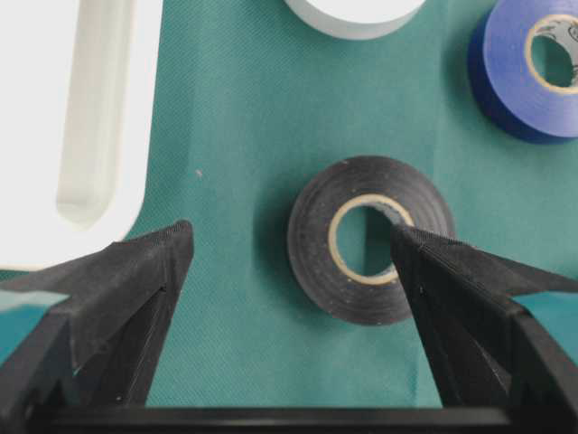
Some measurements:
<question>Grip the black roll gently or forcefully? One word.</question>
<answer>Gently</answer>
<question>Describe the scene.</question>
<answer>A gripper with two dark fingers reaches over a green surface. A black roll of tape lies between the fingers, with a blue roll and part of a white round object further away. A white tray is on the left.</answer>
<question>Find the depth of the black tape at column 312, row 245.</question>
<answer>0.234m.</answer>
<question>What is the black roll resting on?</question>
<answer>A green surface</answer>
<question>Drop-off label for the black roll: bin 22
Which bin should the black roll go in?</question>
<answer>The black roll should go in bin 22.</answer>
<question>In this image, which is closer: the white roll at column 351, row 14 or the surface at column 426, row 239?</question>
<answer>The surface at column 426, row 239.</answer>
<question>distance the white roll at column 351, row 14 and the surface at column 336, row 98</question>
<answer>0.036m.</answer>
<question>How far from the surface at column 472, row 231 is the black tape at column 312, row 245?</question>
<answer>0.079m.</answer>
